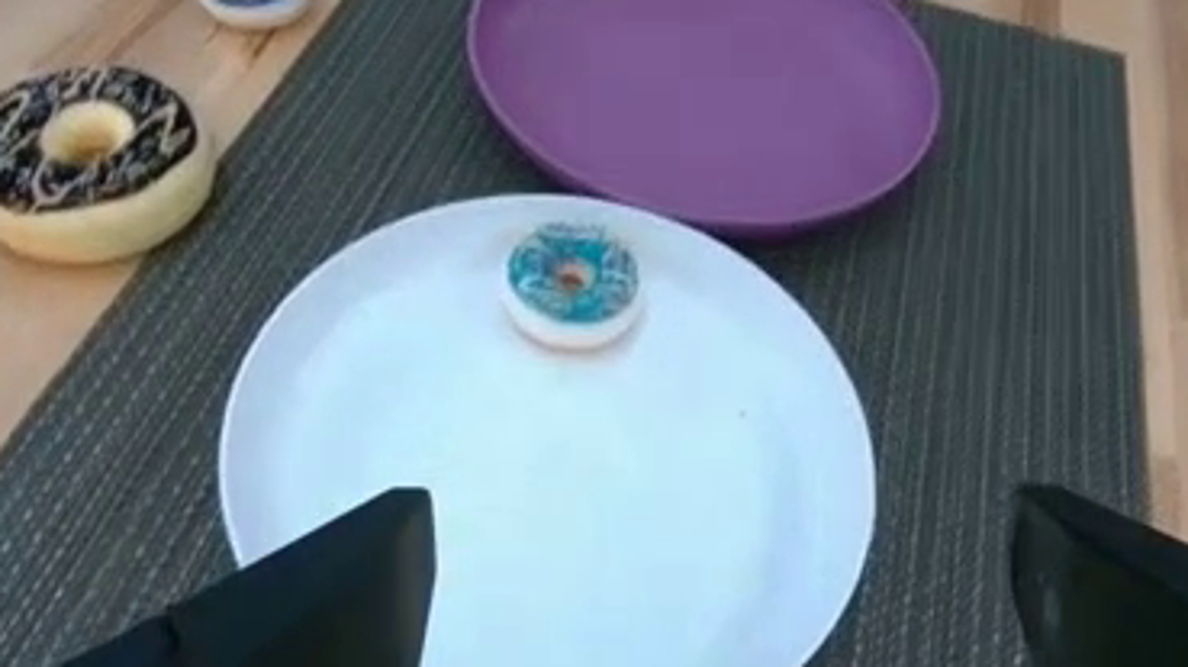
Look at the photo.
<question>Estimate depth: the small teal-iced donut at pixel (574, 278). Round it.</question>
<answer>About 0.36 metres.</answer>
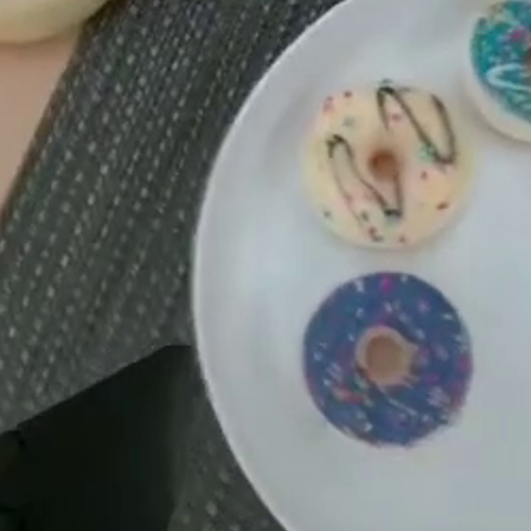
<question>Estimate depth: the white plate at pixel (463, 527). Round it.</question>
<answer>About 0.20 metres.</answer>
